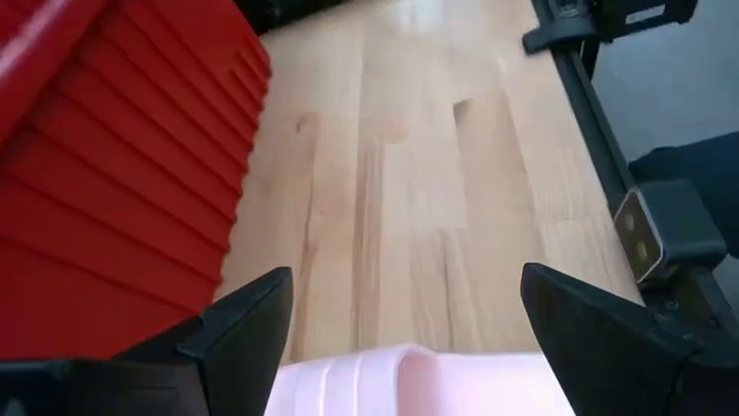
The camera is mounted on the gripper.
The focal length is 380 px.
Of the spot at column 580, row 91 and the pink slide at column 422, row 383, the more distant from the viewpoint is the spot at column 580, row 91.
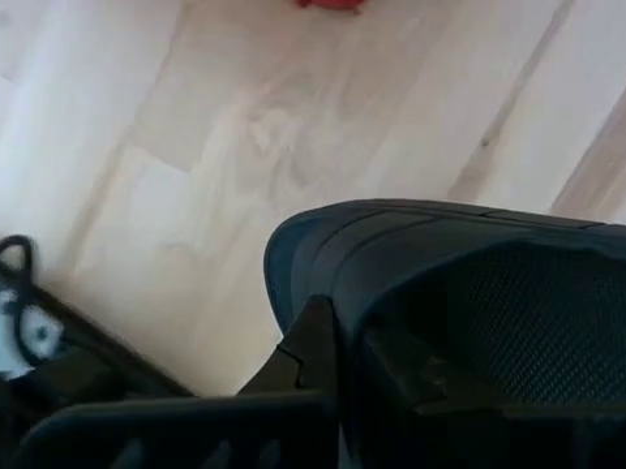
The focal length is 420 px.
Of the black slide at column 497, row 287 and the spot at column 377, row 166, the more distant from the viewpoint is the spot at column 377, row 166.
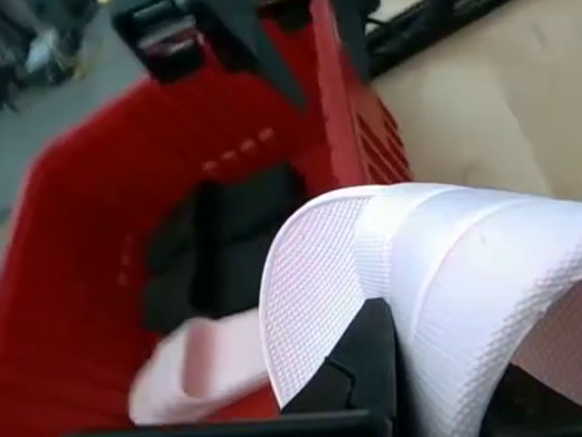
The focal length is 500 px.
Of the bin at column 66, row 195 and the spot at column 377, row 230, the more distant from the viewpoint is the bin at column 66, row 195.
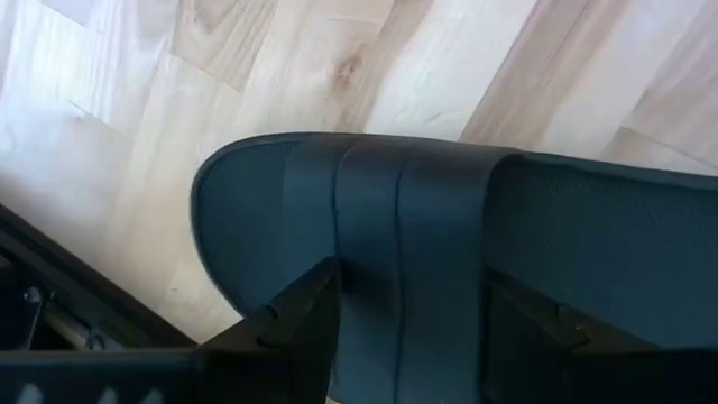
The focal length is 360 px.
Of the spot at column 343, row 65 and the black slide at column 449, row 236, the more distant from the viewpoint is the spot at column 343, row 65.
